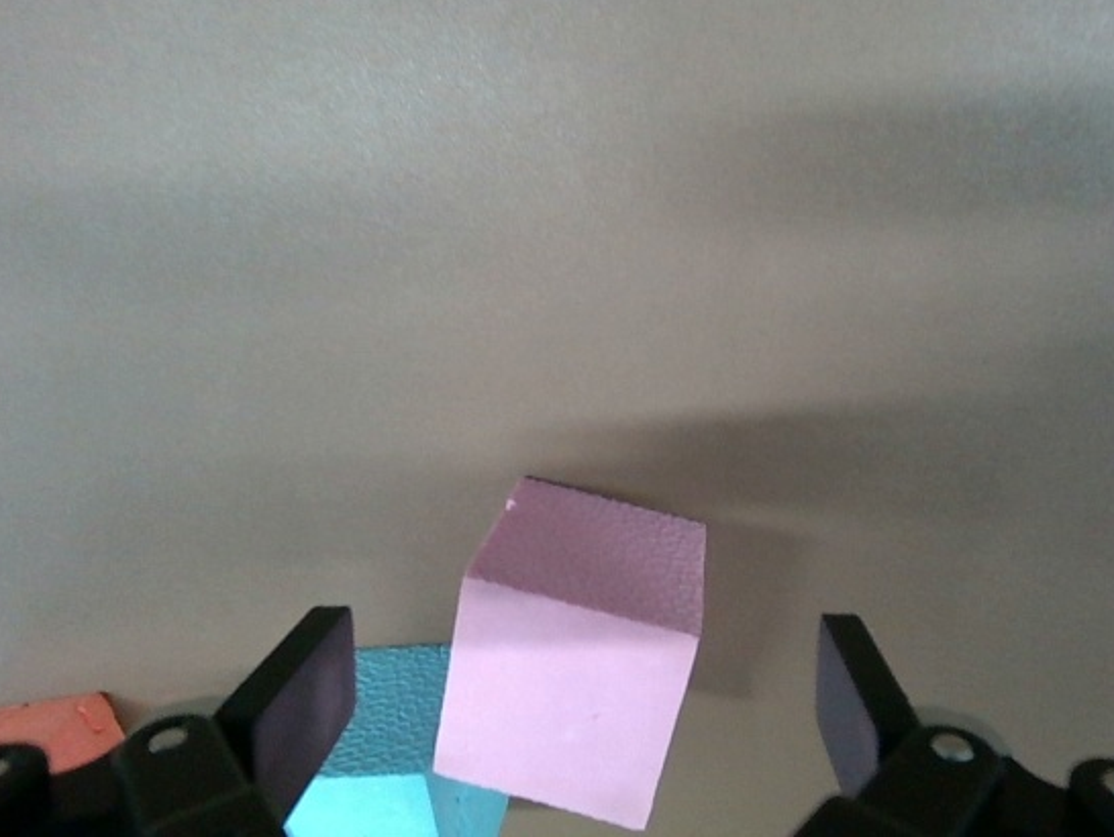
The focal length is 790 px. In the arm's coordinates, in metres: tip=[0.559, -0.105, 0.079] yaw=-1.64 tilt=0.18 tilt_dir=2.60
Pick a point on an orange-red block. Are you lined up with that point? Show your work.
Orange-red block: pixel (49, 725)
Going straight down, the gripper lands at: (625, 491)
Error right in the image: about -0.201 m
Error up in the image: about -0.087 m
Image right, in the arm's axes = (cos(yaw), sin(yaw)) = (cos(-1.64), sin(-1.64)) = (-0.069, -0.998)
Image up, in the arm's axes = (-sin(yaw), cos(yaw)) = (0.998, -0.069)
Move = error right * image right + error up * image up = -0.201 * (-0.069, -0.998) + (-0.087) * (0.998, -0.069) = (-0.073, 0.207) m
Target = tip + move = (0.559, -0.105) + (-0.073, 0.207) = (0.486, 0.102) m
Distance to move = sqrt((-0.073)^2 + 0.207^2) = 0.219 m
Lined up (within 0.02 m)? 0.219 >= 0.02, so no
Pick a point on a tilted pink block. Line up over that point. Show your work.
Tilted pink block: pixel (580, 674)
Going straight down, the gripper lands at: (625, 491)
Error right in the image: about -0.006 m
Error up in the image: about -0.024 m
Image right, in the arm's axes = (cos(yaw), sin(yaw)) = (cos(-1.64), sin(-1.64)) = (-0.069, -0.998)
Image up, in the arm's axes = (-sin(yaw), cos(yaw)) = (0.998, -0.069)
Move = error right * image right + error up * image up = -0.006 * (-0.069, -0.998) + (-0.024) * (0.998, -0.069) = (-0.024, 0.008) m
Target = tip + move = (0.559, -0.105) + (-0.024, 0.008) = (0.535, -0.097) m
Distance to move = sqrt((-0.024)^2 + 0.008^2) = 0.025 m
Already lined up (within 0.02 m)? 0.025 >= 0.02, so no
